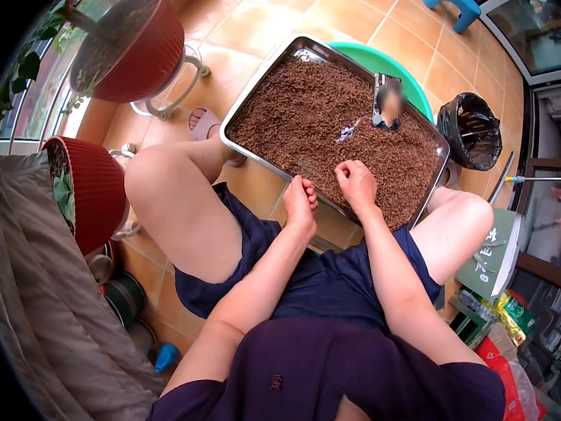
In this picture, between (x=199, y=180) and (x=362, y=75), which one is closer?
(x=199, y=180)

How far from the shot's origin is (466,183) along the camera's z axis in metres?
0.744

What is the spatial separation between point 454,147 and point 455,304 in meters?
0.814

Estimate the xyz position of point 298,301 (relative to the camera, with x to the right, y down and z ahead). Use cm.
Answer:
(2.8, 15.8, 35.0)

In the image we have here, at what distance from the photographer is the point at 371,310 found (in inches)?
13.56

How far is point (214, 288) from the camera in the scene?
1.110 feet

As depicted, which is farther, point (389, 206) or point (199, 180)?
point (389, 206)

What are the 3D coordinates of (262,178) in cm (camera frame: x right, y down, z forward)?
(-6.2, -10.9, 73.4)

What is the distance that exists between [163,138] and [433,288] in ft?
3.129

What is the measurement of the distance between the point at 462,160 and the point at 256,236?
65.3cm

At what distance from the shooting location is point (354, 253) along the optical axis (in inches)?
17.01

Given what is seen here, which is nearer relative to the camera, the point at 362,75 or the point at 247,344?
the point at 247,344

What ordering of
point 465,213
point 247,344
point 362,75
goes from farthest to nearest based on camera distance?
point 362,75 > point 465,213 > point 247,344

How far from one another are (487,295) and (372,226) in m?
0.782

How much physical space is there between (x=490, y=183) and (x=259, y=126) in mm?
1188

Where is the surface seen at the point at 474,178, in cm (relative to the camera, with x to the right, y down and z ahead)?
(95.0, -17.2, 73.8)

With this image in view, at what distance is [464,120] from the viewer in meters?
0.557

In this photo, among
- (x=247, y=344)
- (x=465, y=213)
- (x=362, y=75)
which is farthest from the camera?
(x=362, y=75)

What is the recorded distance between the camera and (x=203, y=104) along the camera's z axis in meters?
0.679

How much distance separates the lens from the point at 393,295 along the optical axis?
0.326 meters

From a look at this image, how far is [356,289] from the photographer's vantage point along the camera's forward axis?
0.395 meters

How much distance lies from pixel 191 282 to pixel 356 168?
0.405m

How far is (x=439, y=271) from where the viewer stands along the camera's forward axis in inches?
12.93
